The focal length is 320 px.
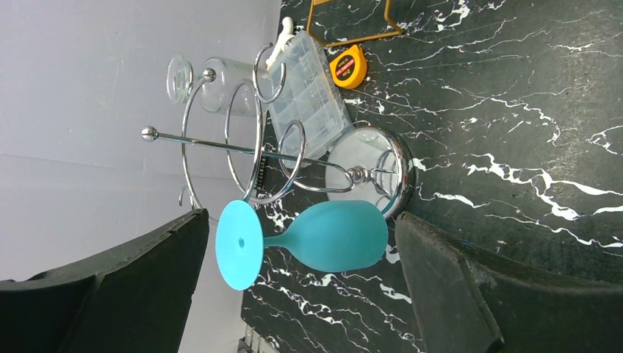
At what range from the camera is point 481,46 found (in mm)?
364

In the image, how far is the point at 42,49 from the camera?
43.2cm

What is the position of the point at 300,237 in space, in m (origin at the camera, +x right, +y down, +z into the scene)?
(-0.005, 0.056, 0.308)

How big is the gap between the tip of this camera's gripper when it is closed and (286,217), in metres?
0.459

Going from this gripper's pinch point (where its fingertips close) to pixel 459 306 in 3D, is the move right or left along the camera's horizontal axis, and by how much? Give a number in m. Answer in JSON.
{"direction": "right", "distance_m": 0.045}

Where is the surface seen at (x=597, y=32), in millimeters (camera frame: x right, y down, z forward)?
(270, -136, 291)

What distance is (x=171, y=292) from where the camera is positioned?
109 mm

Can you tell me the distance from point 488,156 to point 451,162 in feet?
0.138

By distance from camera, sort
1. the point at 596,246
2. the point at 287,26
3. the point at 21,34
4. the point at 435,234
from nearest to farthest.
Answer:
the point at 435,234
the point at 596,246
the point at 21,34
the point at 287,26

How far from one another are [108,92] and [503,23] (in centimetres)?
54.6

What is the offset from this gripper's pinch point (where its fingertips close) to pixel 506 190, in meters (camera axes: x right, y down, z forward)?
(0.218, -0.006, 0.188)

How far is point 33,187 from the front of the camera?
0.445 metres

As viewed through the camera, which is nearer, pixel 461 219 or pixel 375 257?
pixel 375 257

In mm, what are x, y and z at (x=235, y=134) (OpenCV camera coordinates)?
(-140, -90, 634)

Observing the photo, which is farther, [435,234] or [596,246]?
[596,246]

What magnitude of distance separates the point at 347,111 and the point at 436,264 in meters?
0.427

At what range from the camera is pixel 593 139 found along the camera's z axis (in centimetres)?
28.8

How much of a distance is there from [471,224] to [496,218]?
0.027 meters

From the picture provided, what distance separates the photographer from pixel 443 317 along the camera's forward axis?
0.098 metres

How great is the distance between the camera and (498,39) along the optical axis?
351 millimetres

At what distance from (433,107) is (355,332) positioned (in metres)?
0.337

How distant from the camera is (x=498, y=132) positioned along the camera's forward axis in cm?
34.7

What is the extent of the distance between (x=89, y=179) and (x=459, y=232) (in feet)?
1.745

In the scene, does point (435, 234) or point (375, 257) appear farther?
point (375, 257)

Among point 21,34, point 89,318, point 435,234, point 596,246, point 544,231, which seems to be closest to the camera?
point 89,318

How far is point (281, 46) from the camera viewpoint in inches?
23.69

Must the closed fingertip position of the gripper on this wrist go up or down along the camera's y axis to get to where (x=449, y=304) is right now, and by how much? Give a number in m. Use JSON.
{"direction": "down", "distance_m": 0.019}
